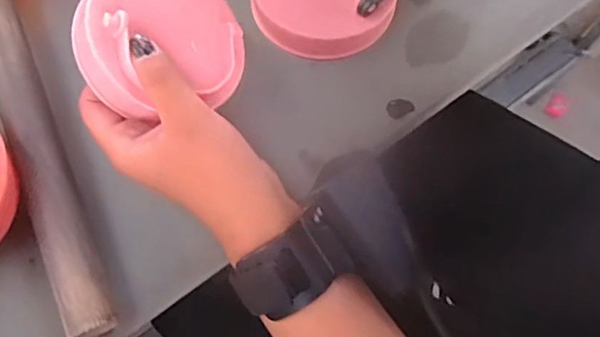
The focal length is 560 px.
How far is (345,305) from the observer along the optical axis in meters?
0.288

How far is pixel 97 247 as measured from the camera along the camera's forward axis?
0.297 meters

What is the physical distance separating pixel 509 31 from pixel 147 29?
24.1 centimetres

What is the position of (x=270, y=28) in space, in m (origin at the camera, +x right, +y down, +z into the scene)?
(-0.020, -0.091, 0.358)

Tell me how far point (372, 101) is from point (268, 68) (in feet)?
0.229

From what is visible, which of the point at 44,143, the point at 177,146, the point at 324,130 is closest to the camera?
the point at 177,146

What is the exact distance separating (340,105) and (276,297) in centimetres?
13.9

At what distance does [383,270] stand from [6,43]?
25.2 centimetres

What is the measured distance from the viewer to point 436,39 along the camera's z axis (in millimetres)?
382

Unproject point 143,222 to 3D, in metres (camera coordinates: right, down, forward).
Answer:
(-0.091, 0.031, 0.313)

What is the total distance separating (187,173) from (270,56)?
0.416ft

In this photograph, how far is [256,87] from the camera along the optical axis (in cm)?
35.7

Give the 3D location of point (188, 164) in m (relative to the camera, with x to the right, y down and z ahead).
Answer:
(-0.055, -0.002, 0.270)

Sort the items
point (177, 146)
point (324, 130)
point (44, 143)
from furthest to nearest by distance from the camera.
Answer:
point (324, 130)
point (44, 143)
point (177, 146)

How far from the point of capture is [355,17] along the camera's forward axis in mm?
356

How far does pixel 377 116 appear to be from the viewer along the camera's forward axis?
0.354 m

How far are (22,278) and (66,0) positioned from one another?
191 millimetres

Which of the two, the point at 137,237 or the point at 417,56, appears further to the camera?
the point at 417,56

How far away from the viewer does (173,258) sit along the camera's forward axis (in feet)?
1.038

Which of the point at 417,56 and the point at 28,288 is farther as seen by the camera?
the point at 417,56

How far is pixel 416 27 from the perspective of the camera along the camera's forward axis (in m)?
0.383

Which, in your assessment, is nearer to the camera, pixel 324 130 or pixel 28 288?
pixel 28 288

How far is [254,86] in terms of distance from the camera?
1.170ft
